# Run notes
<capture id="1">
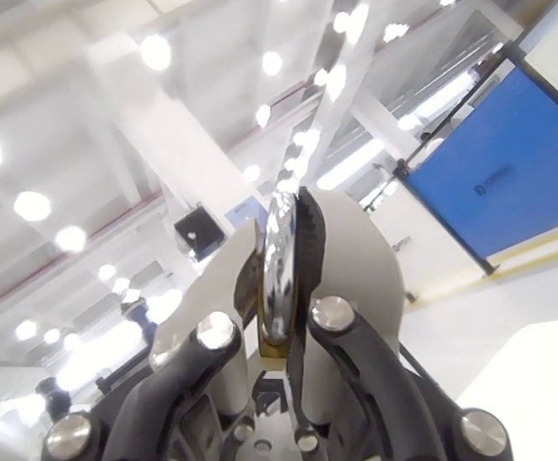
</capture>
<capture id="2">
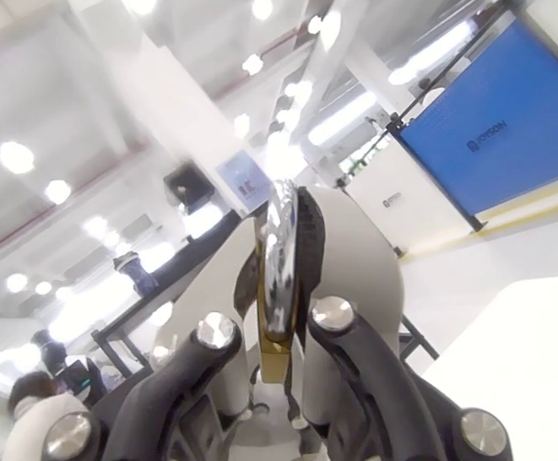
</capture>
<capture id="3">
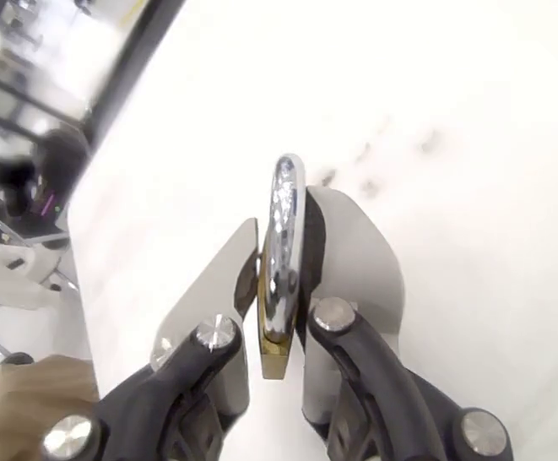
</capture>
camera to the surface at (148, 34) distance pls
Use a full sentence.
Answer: From the viewpoint of this photo, the surface at (148, 34) is 104 centimetres away.
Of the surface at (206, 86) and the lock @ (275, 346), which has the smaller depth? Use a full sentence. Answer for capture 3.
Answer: Between the surface at (206, 86) and the lock @ (275, 346), the one that comes first in depth is the lock @ (275, 346).
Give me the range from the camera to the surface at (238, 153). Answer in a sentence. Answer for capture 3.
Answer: The distance between the camera and the surface at (238, 153) comes out to 24 centimetres.
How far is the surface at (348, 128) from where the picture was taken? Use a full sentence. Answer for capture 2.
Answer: The distance between the lens and the surface at (348, 128) is 671 centimetres.
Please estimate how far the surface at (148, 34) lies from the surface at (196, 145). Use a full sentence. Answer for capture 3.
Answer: The distance separating the surface at (148, 34) and the surface at (196, 145) is roughly 92 centimetres.
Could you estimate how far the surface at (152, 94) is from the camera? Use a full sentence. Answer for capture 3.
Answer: Along the camera's viewing axis, the surface at (152, 94) is 38 centimetres out.
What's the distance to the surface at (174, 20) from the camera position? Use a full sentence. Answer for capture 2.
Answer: The camera sees the surface at (174, 20) at a depth of 407 centimetres.
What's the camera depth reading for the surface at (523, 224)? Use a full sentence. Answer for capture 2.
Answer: The surface at (523, 224) lies at roughly 268 centimetres from the camera.
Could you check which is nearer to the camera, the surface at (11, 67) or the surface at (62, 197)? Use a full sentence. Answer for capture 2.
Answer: In the depth comparison of the surface at (11, 67) and the surface at (62, 197), the closer one is the surface at (11, 67).
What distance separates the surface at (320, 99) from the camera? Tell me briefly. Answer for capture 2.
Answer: The surface at (320, 99) sits 653 centimetres from the camera.
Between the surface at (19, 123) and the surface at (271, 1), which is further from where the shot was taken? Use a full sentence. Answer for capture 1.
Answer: Out of the surface at (271, 1) and the surface at (19, 123), the one further from the camera is the surface at (271, 1).
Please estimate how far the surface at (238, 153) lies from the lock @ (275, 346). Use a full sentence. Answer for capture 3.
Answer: The lock @ (275, 346) lies at a distance from the surface at (238, 153) of about 17 centimetres.
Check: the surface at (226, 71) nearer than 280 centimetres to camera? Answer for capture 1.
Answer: no
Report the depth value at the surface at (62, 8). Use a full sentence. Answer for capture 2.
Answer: From where the picture was taken, the surface at (62, 8) is about 274 centimetres away.
